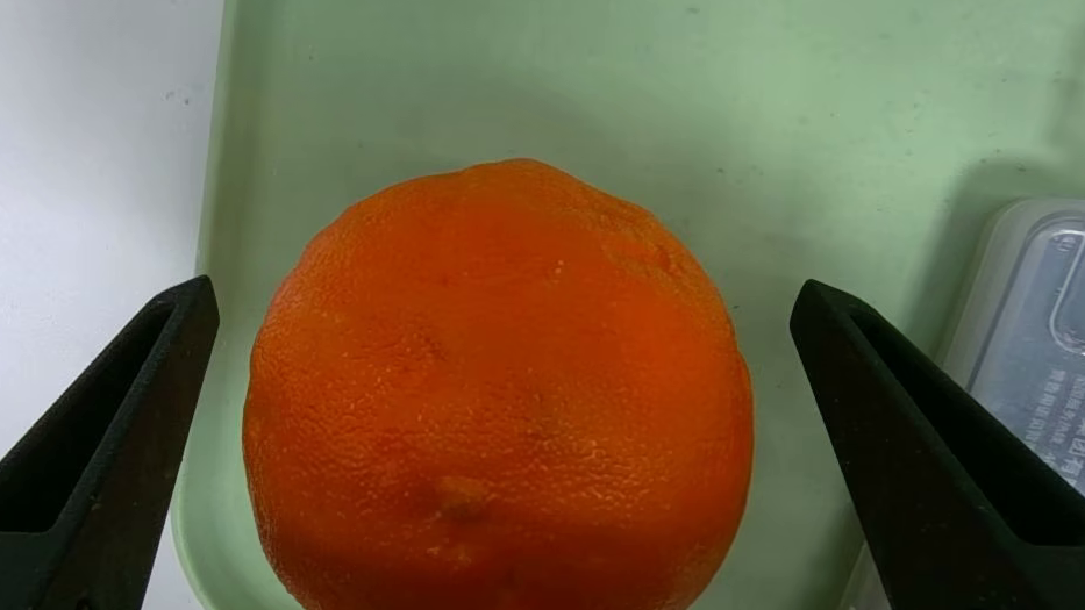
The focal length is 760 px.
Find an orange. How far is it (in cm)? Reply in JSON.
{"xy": [497, 428], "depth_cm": 7.9}
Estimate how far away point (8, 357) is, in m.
0.193
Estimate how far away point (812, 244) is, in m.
0.131
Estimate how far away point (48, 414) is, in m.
0.088
